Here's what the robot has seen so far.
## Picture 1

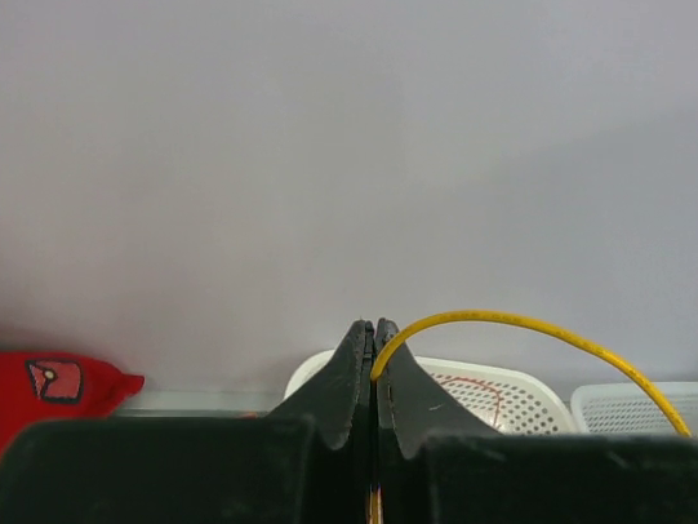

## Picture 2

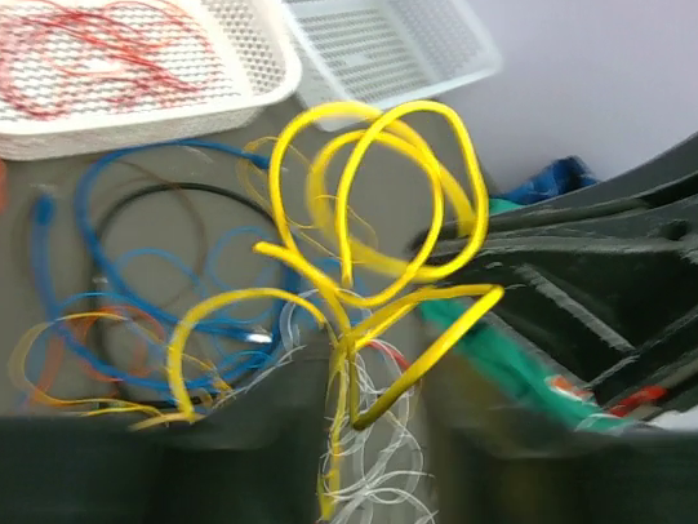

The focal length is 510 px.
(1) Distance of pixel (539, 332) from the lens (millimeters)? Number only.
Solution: 179
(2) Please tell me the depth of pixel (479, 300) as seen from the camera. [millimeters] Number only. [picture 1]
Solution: 495
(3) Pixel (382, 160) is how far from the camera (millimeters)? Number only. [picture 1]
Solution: 340
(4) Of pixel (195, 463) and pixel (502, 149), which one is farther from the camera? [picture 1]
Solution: pixel (502, 149)
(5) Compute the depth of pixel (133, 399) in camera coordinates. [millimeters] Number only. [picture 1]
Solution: 530
